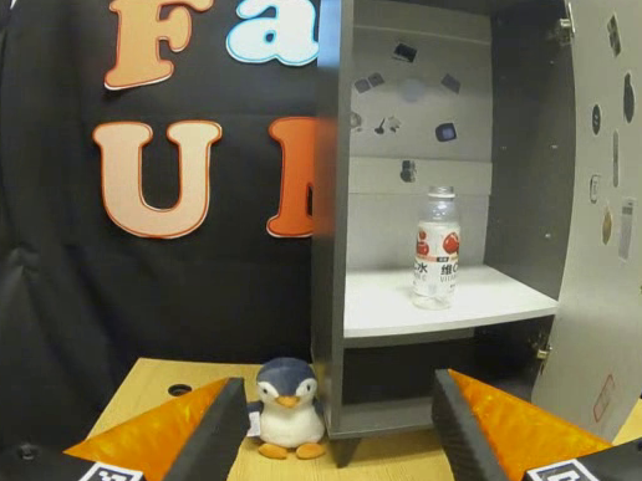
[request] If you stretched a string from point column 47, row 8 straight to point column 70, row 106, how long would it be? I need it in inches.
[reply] 14.2 in
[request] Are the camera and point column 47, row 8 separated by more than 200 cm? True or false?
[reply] false
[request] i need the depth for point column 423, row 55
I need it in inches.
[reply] 28.8 in
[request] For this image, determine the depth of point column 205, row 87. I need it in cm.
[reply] 83.0 cm
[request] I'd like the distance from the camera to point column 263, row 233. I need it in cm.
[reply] 91.8 cm
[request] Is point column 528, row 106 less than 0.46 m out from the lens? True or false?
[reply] false
